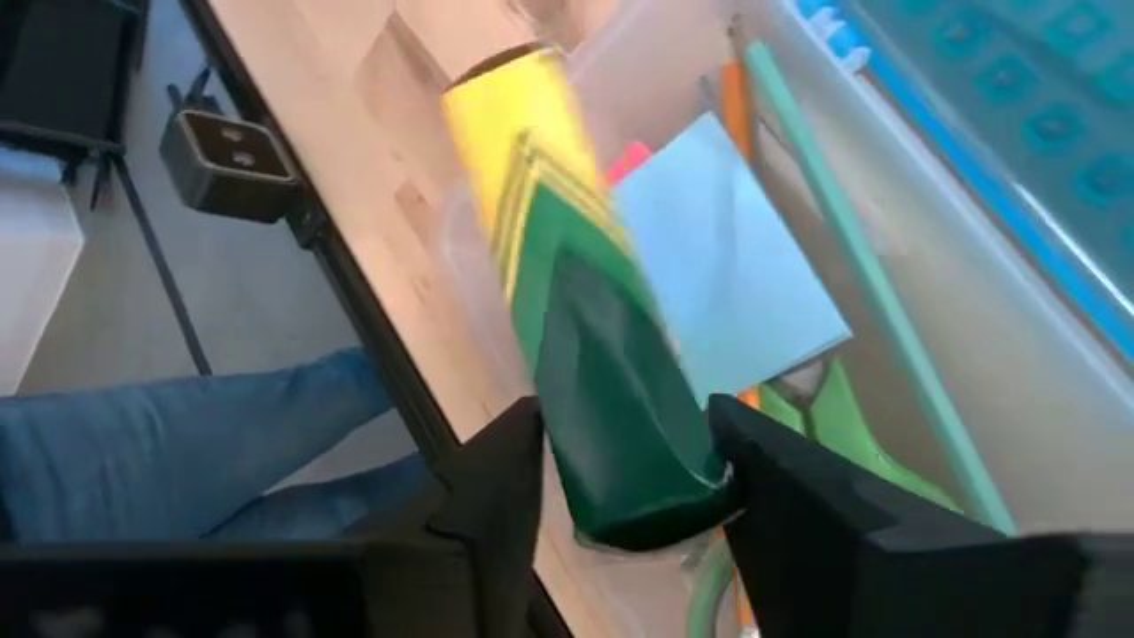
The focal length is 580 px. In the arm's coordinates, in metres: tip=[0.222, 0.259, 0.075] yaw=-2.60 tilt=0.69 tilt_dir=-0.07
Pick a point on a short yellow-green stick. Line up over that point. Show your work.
Short yellow-green stick: pixel (553, 266)
Going straight down, the gripper lands at: (633, 420)
Gap right in the image ≈ -0.001 m
Gap up in the image ≈ 0.027 m
Image right, in the arm's axes = (cos(yaw), sin(yaw)) = (cos(-2.60), sin(-2.60)) = (-0.857, -0.516)
Image up, in the arm's axes = (-sin(yaw), cos(yaw)) = (0.516, -0.857)
Move = gap right × image right + gap up × image up = -0.001 × (-0.857, -0.516) + 0.027 × (0.516, -0.857) = (0.015, -0.023) m
Target = tip + move = (0.222, 0.259) + (0.015, -0.023) = (0.237, 0.236) m
Distance to move = √(0.015² + (-0.023)²) = 0.027 m
Lined up already (within 0.02 m)? 0.027 ≥ 0.02, so no
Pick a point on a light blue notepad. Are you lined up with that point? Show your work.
Light blue notepad: pixel (745, 266)
Going straight down, the gripper lands at: (633, 420)
Gap right in the image ≈ 0.002 m
Gap up in the image ≈ 0.035 m
Image right, in the arm's axes = (cos(yaw), sin(yaw)) = (cos(-2.60), sin(-2.60)) = (-0.857, -0.516)
Image up, in the arm's axes = (-sin(yaw), cos(yaw)) = (0.516, -0.857)
Move = gap right × image right + gap up × image up = 0.002 × (-0.857, -0.516) + 0.035 × (0.516, -0.857) = (0.016, -0.031) m
Target = tip + move = (0.222, 0.259) + (0.016, -0.031) = (0.238, 0.228) m
Distance to move = √(0.016² + (-0.031)²) = 0.035 m
Lined up (within 0.02 m)? 0.035 ≥ 0.02, so no
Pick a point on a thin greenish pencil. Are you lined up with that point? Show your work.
Thin greenish pencil: pixel (872, 270)
Going straight down, the gripper lands at: (633, 420)
Gap right in the image ≈ 0.032 m
Gap up in the image ≈ 0.033 m
Image right, in the arm's axes = (cos(yaw), sin(yaw)) = (cos(-2.60), sin(-2.60)) = (-0.857, -0.516)
Image up, in the arm's axes = (-sin(yaw), cos(yaw)) = (0.516, -0.857)
Move = gap right × image right + gap up × image up = 0.032 × (-0.857, -0.516) + 0.033 × (0.516, -0.857) = (-0.010, -0.045) m
Target = tip + move = (0.222, 0.259) + (-0.010, -0.045) = (0.212, 0.214) m
Distance to move = √((-0.010)² + (-0.045)²) = 0.046 m
Lined up (within 0.02 m)? 0.046 ≥ 0.02, so no
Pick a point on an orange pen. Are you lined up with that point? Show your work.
Orange pen: pixel (736, 93)
Going straight down, the gripper lands at: (633, 420)
Gap right in the image ≈ -0.005 m (measured parallel to the ground, though from here the point appears right of the landing spot)
Gap up in the image ≈ 0.089 m
Image right, in the arm's axes = (cos(yaw), sin(yaw)) = (cos(-2.60), sin(-2.60)) = (-0.857, -0.516)
Image up, in the arm's axes = (-sin(yaw), cos(yaw)) = (0.516, -0.857)
Move = gap right × image right + gap up × image up = -0.005 × (-0.857, -0.516) + 0.089 × (0.516, -0.857) = (0.050, -0.074) m
Target = tip + move = (0.222, 0.259) + (0.050, -0.074) = (0.272, 0.185) m
Distance to move = √(0.050² + (-0.074)²) = 0.089 m
Lined up (within 0.02 m)? 0.089 ≥ 0.02, so no
